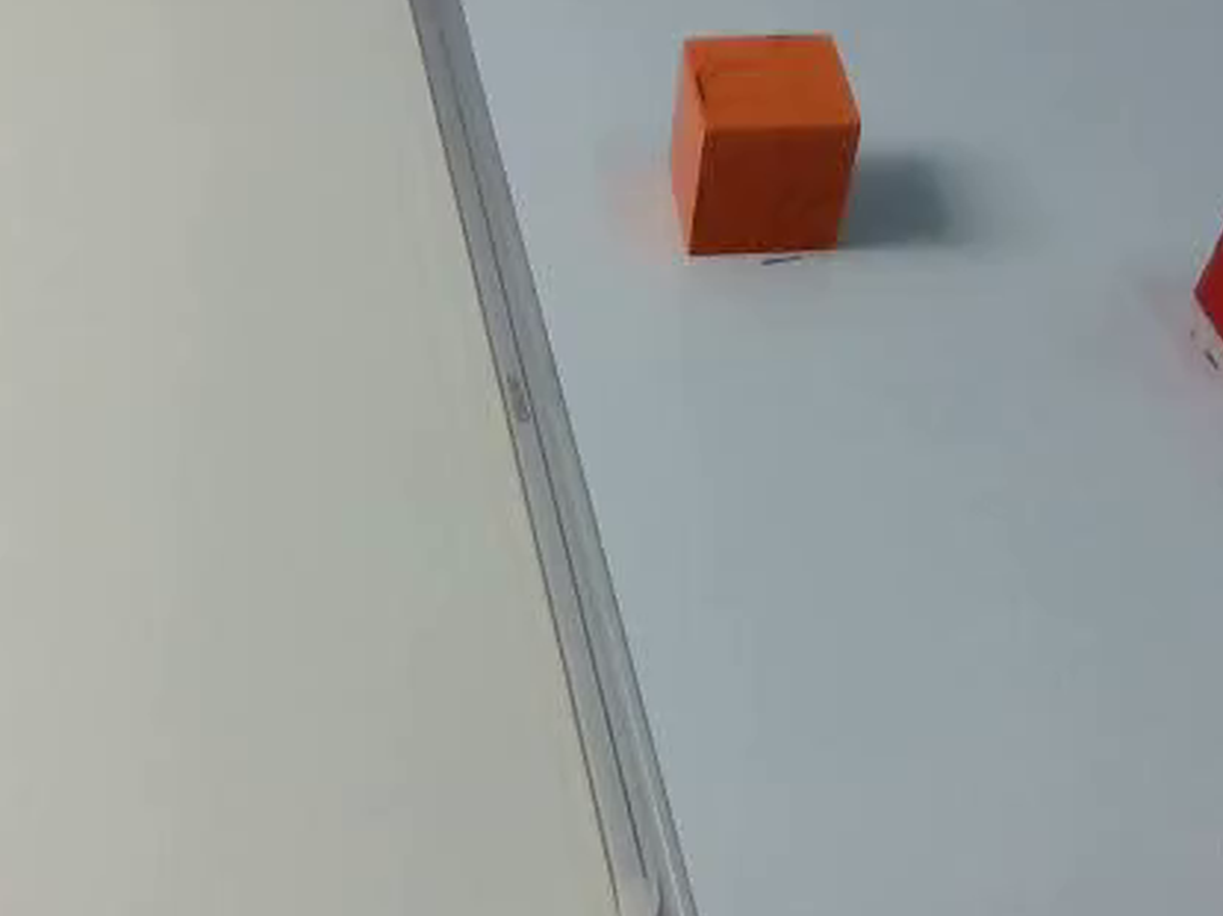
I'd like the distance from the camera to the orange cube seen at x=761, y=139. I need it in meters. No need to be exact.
Approximately 0.57 meters.
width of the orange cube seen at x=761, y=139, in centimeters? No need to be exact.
Best guess: 6 centimeters.
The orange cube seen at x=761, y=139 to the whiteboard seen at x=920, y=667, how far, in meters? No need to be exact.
That's roughly 0.18 meters.
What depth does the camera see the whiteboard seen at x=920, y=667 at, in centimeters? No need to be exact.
I'd say 49 centimeters.
